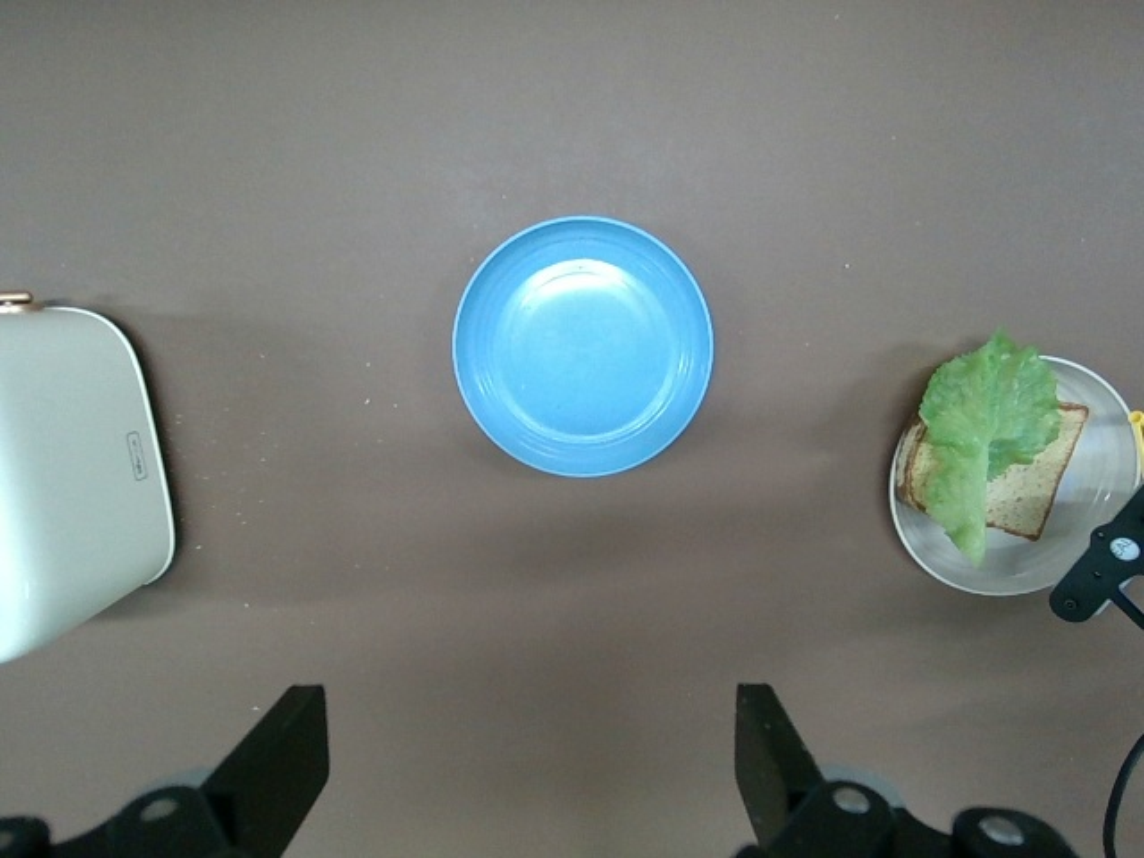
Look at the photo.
From the lens, the beige plate at [1100, 472] is about 55.0 centimeters away.
In reality, the blue plate at [585, 345] is 19.9 centimeters wide.
